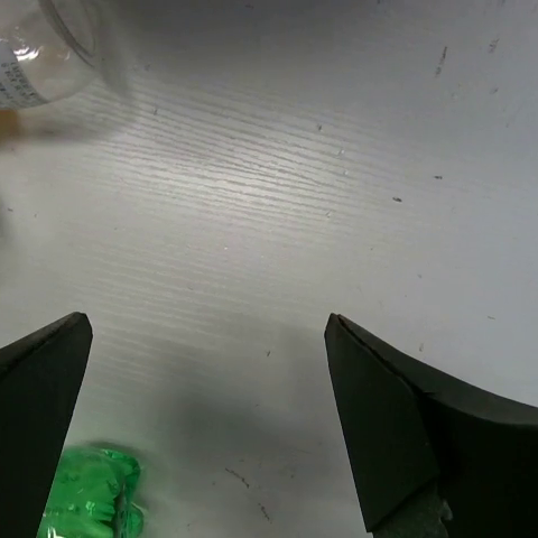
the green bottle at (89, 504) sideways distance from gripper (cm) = 5.0 to the left
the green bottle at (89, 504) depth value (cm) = 18.0
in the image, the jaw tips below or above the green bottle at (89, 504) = above
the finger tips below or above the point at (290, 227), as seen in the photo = below
